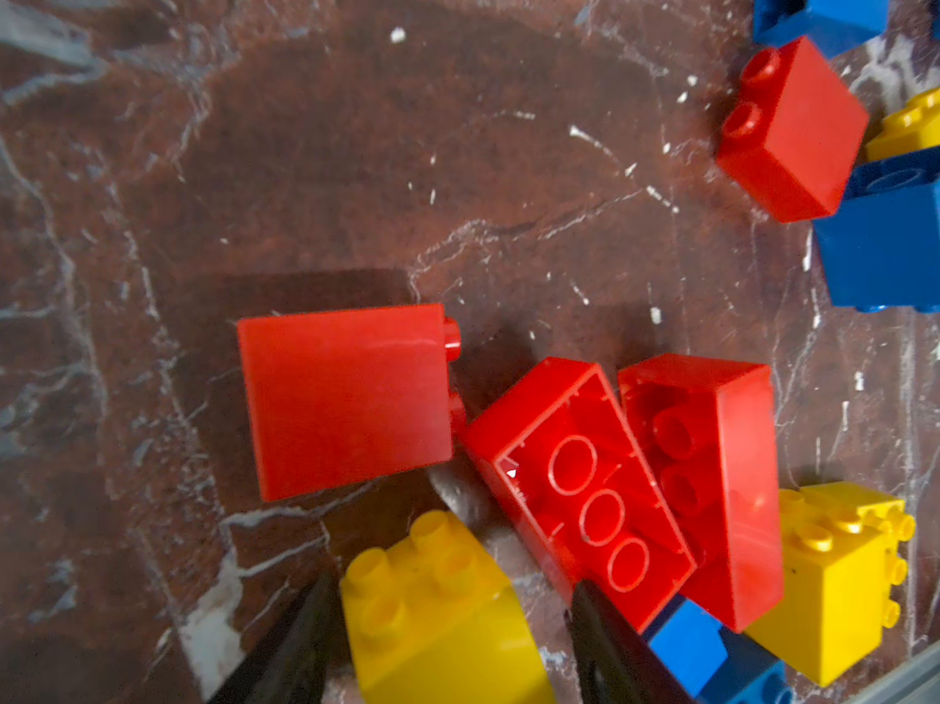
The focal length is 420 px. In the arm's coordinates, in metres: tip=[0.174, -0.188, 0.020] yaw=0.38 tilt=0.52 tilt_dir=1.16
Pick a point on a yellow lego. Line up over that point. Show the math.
Yellow lego: at (450, 673)
Going straight down, the gripper lands at: (447, 607)
Offset right in the image ≈ -0.007 m
Offset up in the image ≈ 0.002 m
Image right, in the arm's axes = (cos(yaw), sin(yaw)) = (cos(0.38), sin(0.38)) = (0.929, 0.371)
Image up, in the arm's axes = (-sin(yaw), cos(yaw)) = (-0.371, 0.929)
Move = offset right · image right + offset up · image up = -0.007 · (0.929, 0.371) + 0.002 · (-0.371, 0.929) = (-0.007, -0.001) m
Goal = tip + move = (0.174, -0.188) + (-0.007, -0.001) = (0.167, -0.189) m
Distance to move = √((-0.007)² + (-0.001)²) = 0.007 m
Lined up to begin with (within 0.02 m)? 0.007 < 0.02, so yes
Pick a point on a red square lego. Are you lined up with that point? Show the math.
Red square lego: at (796, 124)
Going straight down, the gripper lands at: (447, 607)
Offset right in the image ≈ 0.106 m
Offset up in the image ≈ 0.112 m
Image right, in the arm's axes = (cos(yaw), sin(yaw)) = (cos(0.38), sin(0.38)) = (0.929, 0.371)
Image up, in the arm's axes = (-sin(yaw), cos(yaw)) = (-0.371, 0.929)
Move = offset right · image right + offset up · image up = 0.106 · (0.929, 0.371) + 0.112 · (-0.371, 0.929) = (0.057, 0.143) m
Goal = tip + move = (0.174, -0.188) + (0.057, 0.143) = (0.231, -0.045) m
Distance to move = √(0.057² + 0.143²) = 0.154 m
Lined up (within 0.02 m)? 0.154 ≥ 0.02, so no
